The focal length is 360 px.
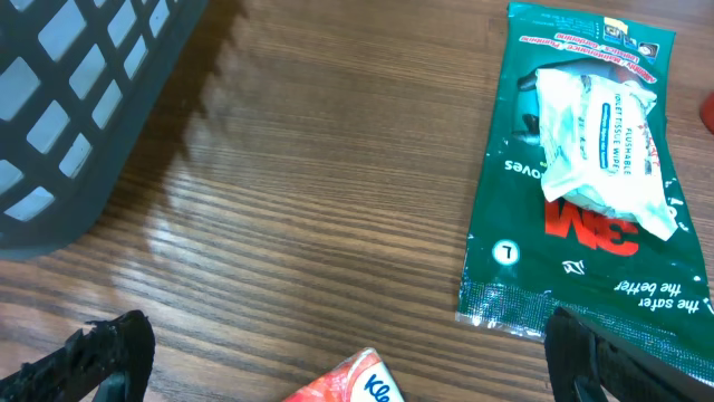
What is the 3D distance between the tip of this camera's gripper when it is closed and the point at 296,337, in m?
0.11

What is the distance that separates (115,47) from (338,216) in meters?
0.15

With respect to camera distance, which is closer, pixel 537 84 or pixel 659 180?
pixel 659 180

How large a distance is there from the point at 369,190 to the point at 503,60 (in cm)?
16.4

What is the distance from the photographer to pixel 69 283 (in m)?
0.20

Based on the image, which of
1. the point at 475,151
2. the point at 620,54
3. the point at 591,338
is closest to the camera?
the point at 591,338

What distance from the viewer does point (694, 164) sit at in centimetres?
27.4

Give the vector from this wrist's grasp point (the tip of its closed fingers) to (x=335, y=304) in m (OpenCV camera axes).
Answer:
(-0.012, 0.024, 0.109)

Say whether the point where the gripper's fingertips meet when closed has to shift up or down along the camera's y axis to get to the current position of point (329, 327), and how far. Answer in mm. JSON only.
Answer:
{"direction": "down", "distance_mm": 35}

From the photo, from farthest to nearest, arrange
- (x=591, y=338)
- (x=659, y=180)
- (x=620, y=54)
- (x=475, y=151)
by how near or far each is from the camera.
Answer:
(x=620, y=54)
(x=475, y=151)
(x=659, y=180)
(x=591, y=338)

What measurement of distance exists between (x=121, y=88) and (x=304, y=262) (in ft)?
0.47

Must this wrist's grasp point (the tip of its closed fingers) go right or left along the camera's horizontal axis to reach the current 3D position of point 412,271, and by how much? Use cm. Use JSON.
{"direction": "right", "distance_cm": 3.4}

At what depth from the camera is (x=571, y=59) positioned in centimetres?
28.5

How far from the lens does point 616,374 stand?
0.07 meters

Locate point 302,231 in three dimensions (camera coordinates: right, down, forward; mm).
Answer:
(-34, 18, 223)

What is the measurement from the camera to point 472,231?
226mm

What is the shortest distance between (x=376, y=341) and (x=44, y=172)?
0.592 feet

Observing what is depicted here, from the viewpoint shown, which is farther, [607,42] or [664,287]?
[607,42]

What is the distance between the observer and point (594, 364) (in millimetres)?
72

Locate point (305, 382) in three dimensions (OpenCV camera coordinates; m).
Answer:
(-0.027, 0.093, 0.186)

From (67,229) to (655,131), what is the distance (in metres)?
0.39

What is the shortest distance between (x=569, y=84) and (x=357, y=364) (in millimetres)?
230

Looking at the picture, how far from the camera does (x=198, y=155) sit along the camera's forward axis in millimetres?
241

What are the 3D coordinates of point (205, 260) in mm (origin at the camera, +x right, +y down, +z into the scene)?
(-88, 34, 210)

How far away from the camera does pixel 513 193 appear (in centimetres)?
23.5

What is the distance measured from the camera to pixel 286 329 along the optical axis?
0.644ft

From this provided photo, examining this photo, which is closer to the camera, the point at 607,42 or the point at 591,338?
the point at 591,338
